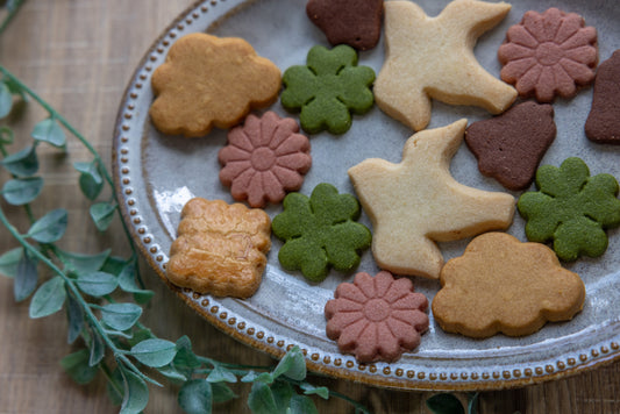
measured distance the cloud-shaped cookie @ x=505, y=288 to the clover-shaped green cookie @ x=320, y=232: 7.2 centimetres.
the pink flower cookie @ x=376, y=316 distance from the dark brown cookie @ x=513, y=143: 8.3 centimetres.
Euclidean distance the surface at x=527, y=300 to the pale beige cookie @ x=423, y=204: 5.2 centimetres.
